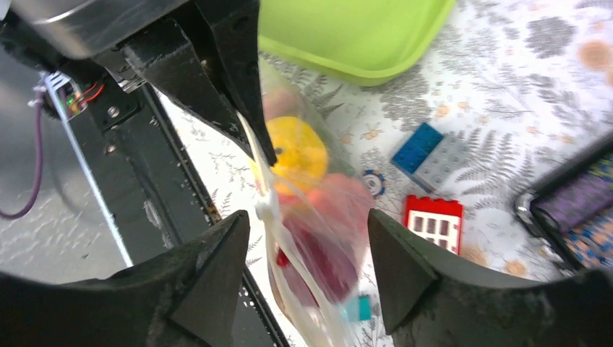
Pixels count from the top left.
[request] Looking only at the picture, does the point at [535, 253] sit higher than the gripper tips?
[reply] No.
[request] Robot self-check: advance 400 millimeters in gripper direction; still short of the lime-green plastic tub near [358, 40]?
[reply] No.
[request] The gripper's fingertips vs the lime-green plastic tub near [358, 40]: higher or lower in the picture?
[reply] Lower.
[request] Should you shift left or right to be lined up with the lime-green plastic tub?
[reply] Right.
